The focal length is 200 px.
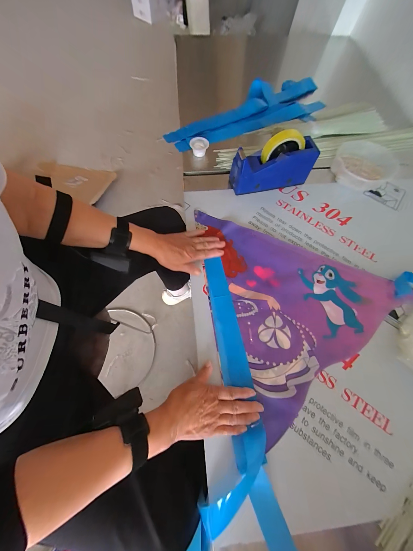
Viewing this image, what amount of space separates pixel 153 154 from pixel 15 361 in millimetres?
1257

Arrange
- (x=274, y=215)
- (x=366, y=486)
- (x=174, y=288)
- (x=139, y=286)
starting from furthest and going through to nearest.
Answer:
(x=139, y=286), (x=174, y=288), (x=274, y=215), (x=366, y=486)

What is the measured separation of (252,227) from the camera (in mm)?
492

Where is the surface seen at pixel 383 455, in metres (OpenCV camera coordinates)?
(0.301, 0.306, 0.334)

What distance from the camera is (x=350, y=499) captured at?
12.16 inches

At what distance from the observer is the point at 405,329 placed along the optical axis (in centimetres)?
39.9

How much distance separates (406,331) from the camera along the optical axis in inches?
15.57

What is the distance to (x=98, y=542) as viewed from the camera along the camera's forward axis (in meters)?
0.261

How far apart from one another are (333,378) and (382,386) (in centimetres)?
8.8

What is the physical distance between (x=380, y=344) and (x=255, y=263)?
297 millimetres

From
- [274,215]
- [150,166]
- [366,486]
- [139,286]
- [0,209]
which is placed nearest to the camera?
[0,209]

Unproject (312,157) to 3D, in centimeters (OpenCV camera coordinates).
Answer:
(25.7, -28.6, 47.8)

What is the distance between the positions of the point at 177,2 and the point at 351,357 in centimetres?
282.7

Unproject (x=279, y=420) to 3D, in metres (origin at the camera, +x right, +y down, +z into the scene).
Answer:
(0.130, 0.257, 0.347)

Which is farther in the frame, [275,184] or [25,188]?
[275,184]

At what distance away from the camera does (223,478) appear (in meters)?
0.313

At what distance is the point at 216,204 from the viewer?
52.1cm

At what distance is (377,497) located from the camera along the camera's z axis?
31.2 centimetres

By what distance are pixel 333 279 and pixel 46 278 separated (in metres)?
0.574

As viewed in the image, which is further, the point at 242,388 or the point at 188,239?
the point at 188,239

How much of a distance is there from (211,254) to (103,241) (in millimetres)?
223

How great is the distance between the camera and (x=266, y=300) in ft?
1.393

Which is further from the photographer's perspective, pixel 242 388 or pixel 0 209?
pixel 242 388
